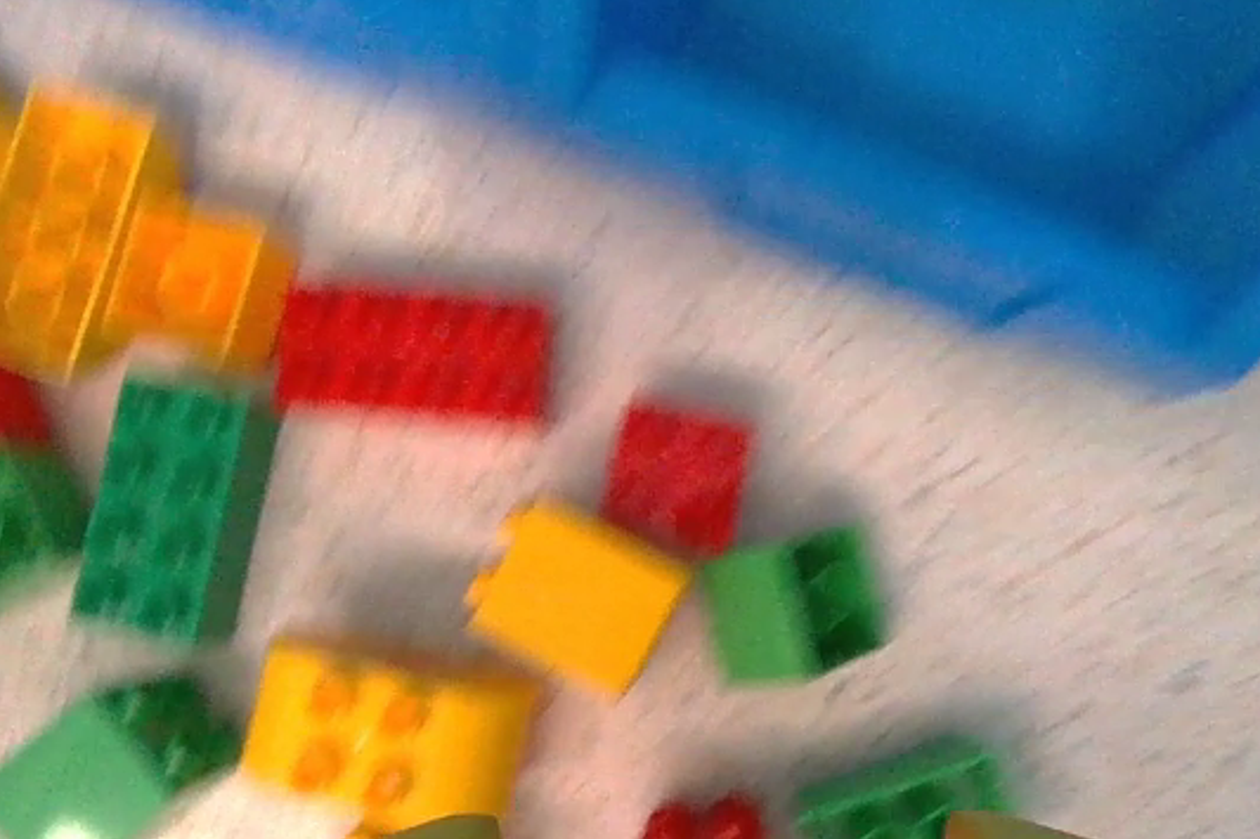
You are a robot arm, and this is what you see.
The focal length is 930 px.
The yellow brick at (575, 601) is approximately 3.8 cm in width.
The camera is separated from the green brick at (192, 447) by 22.2 cm.
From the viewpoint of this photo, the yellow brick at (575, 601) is 20.5 cm away.
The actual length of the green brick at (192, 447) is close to 6.1 cm.
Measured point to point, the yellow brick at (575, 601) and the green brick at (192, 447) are 10.3 cm apart.
